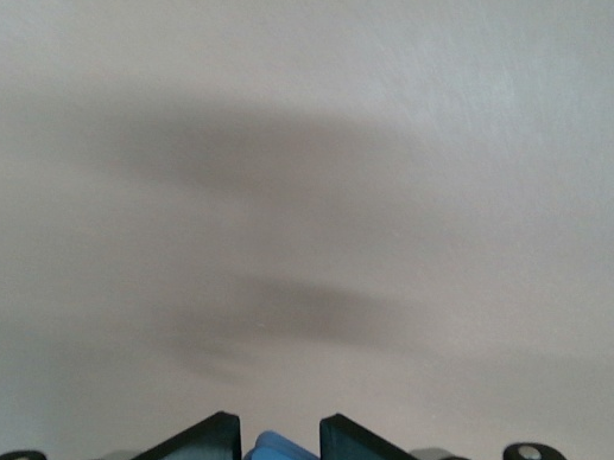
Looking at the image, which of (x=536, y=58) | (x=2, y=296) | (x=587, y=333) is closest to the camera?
(x=536, y=58)

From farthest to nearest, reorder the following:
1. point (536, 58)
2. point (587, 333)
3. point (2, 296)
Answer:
point (2, 296) → point (587, 333) → point (536, 58)

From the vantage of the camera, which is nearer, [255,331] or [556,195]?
[556,195]

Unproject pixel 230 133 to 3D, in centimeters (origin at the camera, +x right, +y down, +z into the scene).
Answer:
(-3.6, -4.6, 22.1)

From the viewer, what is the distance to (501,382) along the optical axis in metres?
0.240

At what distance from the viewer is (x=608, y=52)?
0.654 feet

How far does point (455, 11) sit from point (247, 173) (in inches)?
4.63

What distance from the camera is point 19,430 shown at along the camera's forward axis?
0.275 m

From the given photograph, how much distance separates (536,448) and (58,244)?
0.773 ft

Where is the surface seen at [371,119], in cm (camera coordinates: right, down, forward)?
(3.0, -5.1, 21.4)

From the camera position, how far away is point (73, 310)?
25.2cm

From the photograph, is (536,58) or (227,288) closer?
(536,58)

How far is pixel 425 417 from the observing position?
0.817ft

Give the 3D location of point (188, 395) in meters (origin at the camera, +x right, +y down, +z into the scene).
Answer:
(-0.068, 0.094, 0.258)

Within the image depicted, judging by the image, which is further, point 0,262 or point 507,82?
point 0,262

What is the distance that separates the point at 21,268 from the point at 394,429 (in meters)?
0.223

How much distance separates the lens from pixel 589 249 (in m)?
0.220

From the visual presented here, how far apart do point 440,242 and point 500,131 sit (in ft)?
0.192

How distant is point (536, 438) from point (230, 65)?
252mm

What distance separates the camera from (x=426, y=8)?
20.1cm

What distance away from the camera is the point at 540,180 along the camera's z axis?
0.214 metres

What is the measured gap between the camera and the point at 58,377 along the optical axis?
26.3 cm
